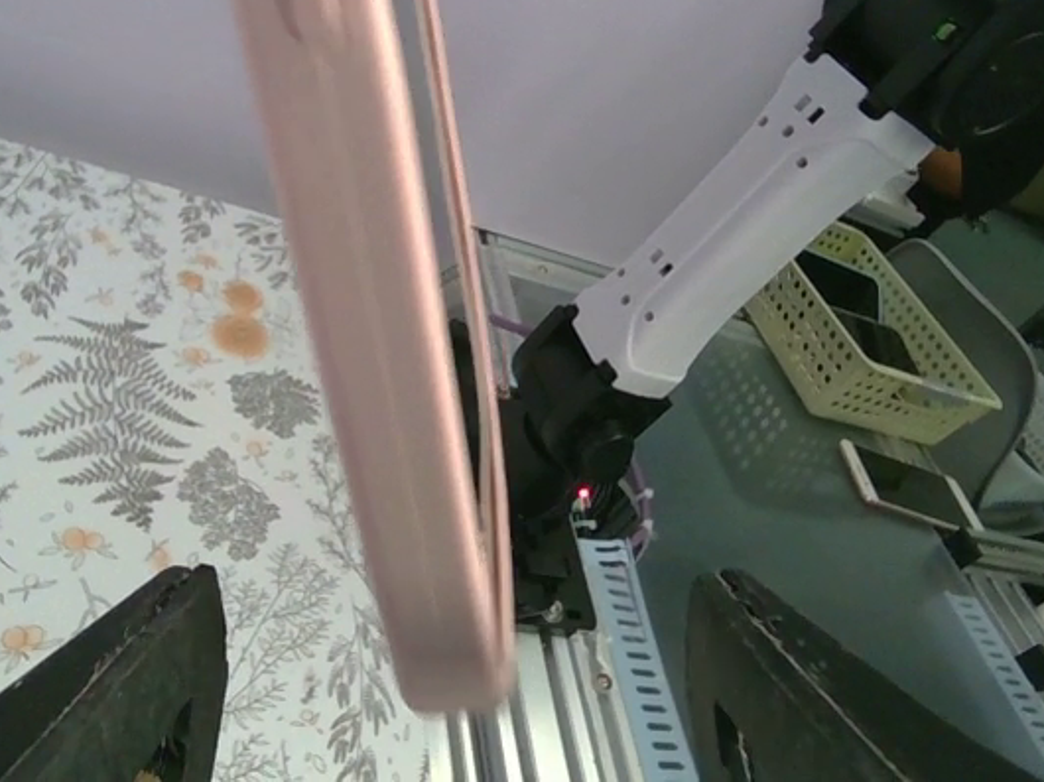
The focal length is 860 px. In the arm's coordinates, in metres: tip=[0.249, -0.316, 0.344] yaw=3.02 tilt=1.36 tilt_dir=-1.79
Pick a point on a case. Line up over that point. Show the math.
Case: at (361, 229)
Where the gripper would land: (459, 615)
Offset right in the picture ≈ -0.027 m
Offset up in the picture ≈ 0.006 m
Picture right, in the arm's axes = (cos(yaw), sin(yaw)) = (cos(3.02), sin(3.02)) = (-0.993, 0.121)
Picture up, in the arm's axes = (-sin(yaw), cos(yaw)) = (-0.121, -0.993)
Move = offset right · picture right + offset up · picture up = -0.027 · (-0.993, 0.121) + 0.006 · (-0.121, -0.993) = (0.026, -0.009) m
New position = tip + move = (0.249, -0.316) + (0.026, -0.009) = (0.275, -0.325) m
Distance to move = √(0.026² + (-0.009)²) = 0.028 m
Lined up to begin with (within 0.02 m)? 0.028 ≥ 0.02, so no
